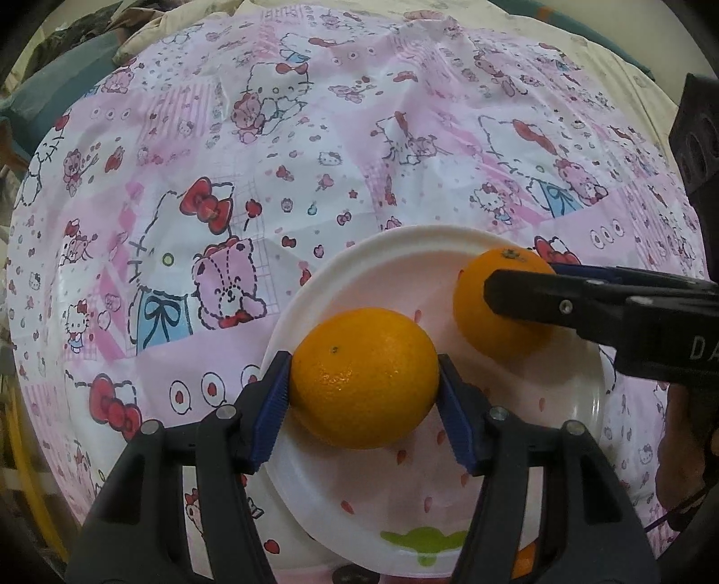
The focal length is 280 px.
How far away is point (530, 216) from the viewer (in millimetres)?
182

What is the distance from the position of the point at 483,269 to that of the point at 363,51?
0.312 meters

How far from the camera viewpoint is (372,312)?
0.108 metres

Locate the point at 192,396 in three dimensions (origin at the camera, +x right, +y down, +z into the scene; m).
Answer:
(-0.091, 0.058, 0.120)

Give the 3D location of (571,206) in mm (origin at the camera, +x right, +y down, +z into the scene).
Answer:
(188, -73, 187)

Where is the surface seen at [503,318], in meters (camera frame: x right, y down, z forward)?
(0.062, 0.013, 0.109)

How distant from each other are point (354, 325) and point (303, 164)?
0.131 m

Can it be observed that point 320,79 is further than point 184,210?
Yes

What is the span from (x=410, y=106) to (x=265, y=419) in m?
0.264

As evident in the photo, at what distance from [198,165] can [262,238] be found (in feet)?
0.383

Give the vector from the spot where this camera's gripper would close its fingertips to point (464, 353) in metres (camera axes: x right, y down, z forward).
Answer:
(0.060, 0.003, 0.020)

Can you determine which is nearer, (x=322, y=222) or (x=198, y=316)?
(x=198, y=316)

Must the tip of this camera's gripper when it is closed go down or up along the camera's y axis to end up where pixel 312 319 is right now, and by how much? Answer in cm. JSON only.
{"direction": "up", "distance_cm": 1.9}

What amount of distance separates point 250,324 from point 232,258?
44 millimetres

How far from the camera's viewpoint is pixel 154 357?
12.6 cm

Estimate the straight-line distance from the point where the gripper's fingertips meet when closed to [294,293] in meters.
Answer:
0.052

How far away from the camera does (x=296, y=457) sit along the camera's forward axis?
109 mm

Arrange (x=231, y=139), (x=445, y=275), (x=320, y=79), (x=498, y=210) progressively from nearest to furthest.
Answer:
(x=445, y=275)
(x=498, y=210)
(x=231, y=139)
(x=320, y=79)

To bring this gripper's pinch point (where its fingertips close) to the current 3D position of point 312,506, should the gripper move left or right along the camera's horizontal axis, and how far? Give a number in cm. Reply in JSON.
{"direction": "left", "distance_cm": 2.2}

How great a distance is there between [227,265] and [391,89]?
22.7 centimetres

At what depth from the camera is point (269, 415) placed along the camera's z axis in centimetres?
7.8

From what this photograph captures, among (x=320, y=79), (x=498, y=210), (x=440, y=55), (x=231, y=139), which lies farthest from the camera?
(x=440, y=55)

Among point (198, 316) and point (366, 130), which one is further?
point (366, 130)

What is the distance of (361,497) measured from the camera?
0.365 ft

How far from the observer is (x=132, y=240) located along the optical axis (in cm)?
15.7

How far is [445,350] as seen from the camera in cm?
15.2

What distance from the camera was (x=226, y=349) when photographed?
134 millimetres
